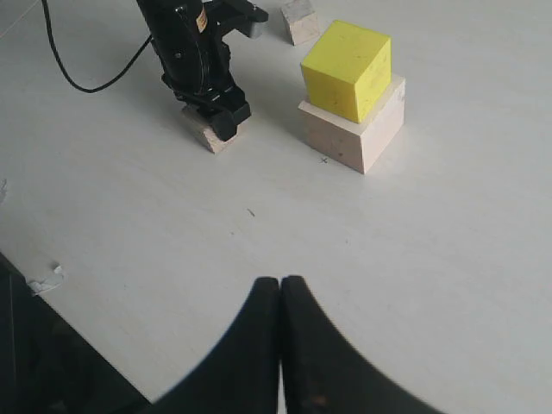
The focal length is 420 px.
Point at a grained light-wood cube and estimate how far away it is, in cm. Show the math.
Pixel: (354, 144)
Edge pixels: (308, 144), (403, 117)
Size in pixels = √((403 − 308)² + (144 − 117)²) = 99 px
Real size ≈ 11.1 cm
Distance from the camera = focal length × real size / size in pixels = 420 × 11.1 / 99 = 47.1 cm
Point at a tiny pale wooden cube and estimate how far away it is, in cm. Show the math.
Pixel: (299, 15)
Edge pixels: (286, 25), (316, 15)
Size in pixels = √((316 − 286)² + (25 − 15)²) = 32 px
Real size ≈ 4.3 cm
Distance from the camera = focal length × real size / size in pixels = 420 × 4.3 / 32 = 56.4 cm
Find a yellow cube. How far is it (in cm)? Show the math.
Pixel: (346, 68)
Edge pixels: (330, 111), (363, 29)
Size in pixels = √((363 − 330)² + (111 − 29)²) = 88 px
Real size ≈ 8.1 cm
Distance from the camera = focal length × real size / size in pixels = 420 × 8.1 / 88 = 38.7 cm
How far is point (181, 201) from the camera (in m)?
0.526
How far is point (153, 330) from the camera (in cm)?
45.8
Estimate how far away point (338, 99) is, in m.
0.405
